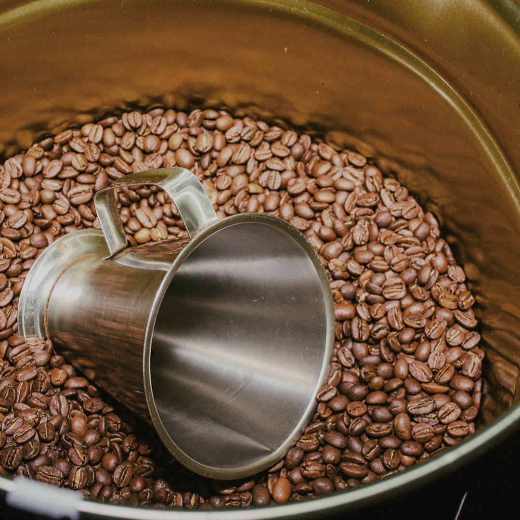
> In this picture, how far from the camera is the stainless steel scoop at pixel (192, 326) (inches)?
Estimated at 14.0 inches.
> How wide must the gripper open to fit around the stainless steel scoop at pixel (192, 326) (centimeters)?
About 10.9 centimeters across.
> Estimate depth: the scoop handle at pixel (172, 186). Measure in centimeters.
Looks like 28.2 centimeters.
